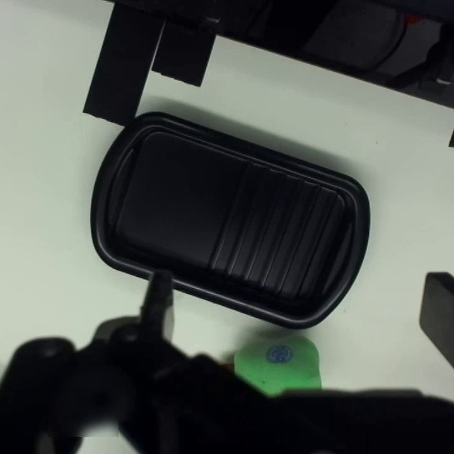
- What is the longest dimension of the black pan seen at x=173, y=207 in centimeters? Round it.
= 26
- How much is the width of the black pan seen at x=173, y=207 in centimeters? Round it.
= 16
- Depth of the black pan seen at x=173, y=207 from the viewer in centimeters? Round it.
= 46
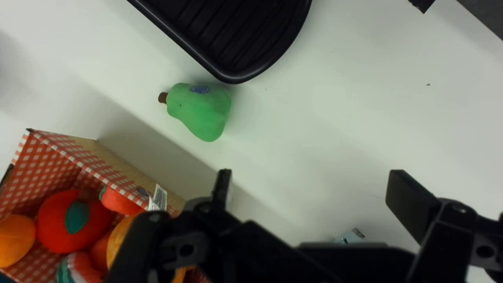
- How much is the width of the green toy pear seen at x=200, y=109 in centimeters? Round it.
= 8
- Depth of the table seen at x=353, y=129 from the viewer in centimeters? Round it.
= 38
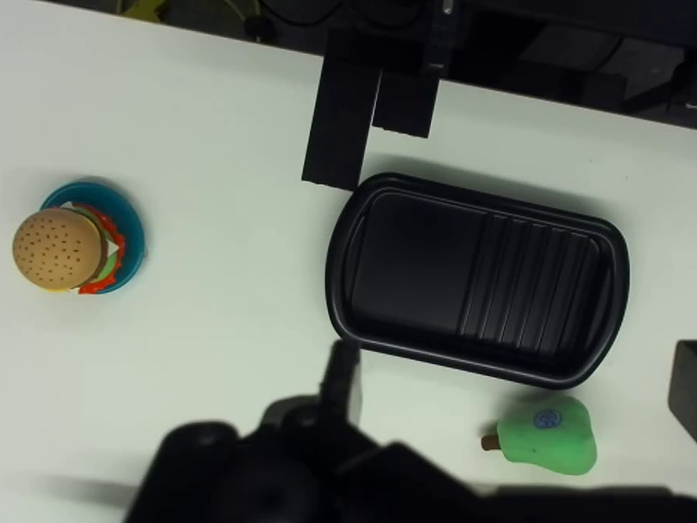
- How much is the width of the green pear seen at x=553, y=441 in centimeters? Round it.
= 8
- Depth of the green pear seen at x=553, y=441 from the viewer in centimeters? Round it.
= 49
